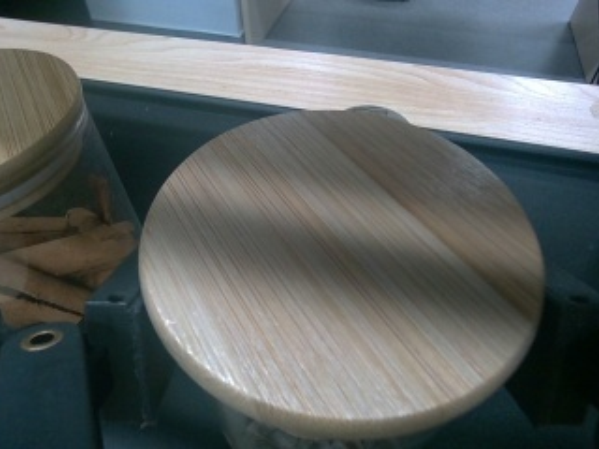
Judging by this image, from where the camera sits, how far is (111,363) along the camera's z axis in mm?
75

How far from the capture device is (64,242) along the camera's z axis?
107 mm

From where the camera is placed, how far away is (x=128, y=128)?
0.729 feet

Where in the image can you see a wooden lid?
[343,272]

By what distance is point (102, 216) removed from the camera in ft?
0.38

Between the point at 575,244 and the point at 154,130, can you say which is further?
the point at 154,130

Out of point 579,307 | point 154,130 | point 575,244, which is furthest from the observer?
point 154,130

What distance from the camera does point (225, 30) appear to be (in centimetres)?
141.3

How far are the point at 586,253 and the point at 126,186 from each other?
0.21m

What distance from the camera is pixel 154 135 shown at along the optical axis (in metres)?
0.22

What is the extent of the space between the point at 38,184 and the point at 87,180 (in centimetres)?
1.6

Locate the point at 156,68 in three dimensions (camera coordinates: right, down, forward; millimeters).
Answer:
(-103, -112, 289)

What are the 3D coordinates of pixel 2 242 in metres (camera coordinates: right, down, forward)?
(-0.071, 0.004, 0.095)

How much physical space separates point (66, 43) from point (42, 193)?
28.2cm

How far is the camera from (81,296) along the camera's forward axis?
0.12m

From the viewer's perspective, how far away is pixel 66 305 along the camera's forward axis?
0.12m
